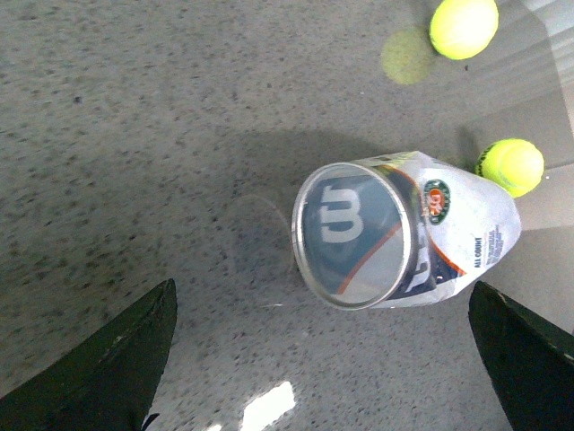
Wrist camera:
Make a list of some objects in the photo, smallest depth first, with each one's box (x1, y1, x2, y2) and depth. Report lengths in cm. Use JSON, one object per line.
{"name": "yellow tennis ball", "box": [430, 0, 499, 60], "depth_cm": 36.7}
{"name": "yellow tennis ball", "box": [475, 138, 544, 198], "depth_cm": 38.4}

